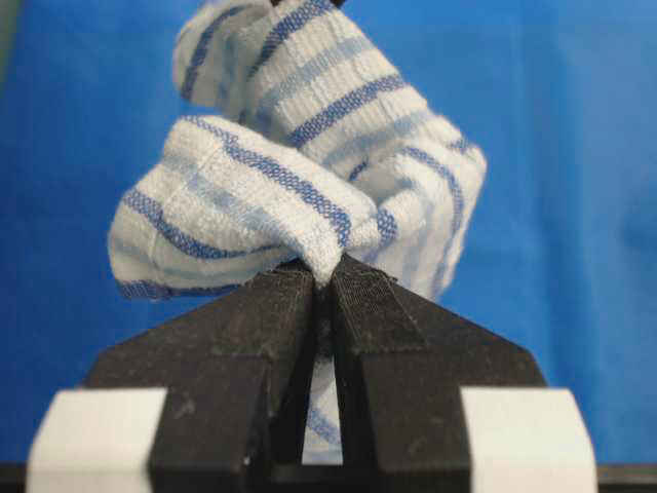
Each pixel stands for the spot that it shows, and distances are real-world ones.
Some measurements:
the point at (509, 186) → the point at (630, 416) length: 0.172 m
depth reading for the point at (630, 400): 0.405 m
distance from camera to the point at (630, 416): 0.401 m
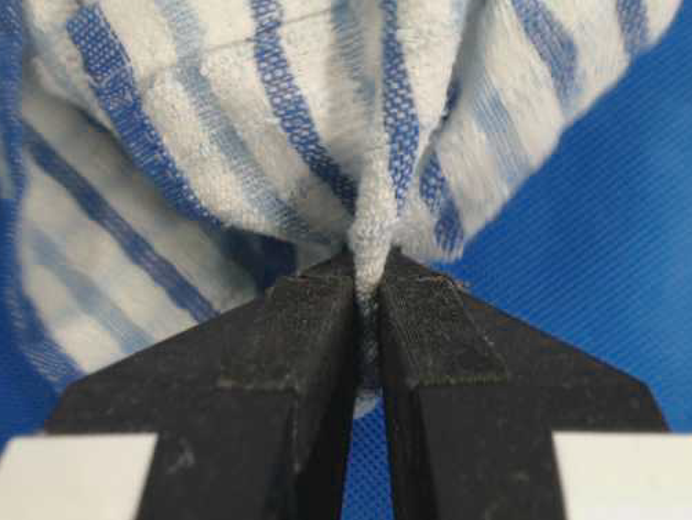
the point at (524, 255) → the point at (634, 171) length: 0.026 m
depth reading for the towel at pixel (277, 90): 0.137 m
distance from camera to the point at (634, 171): 0.165 m
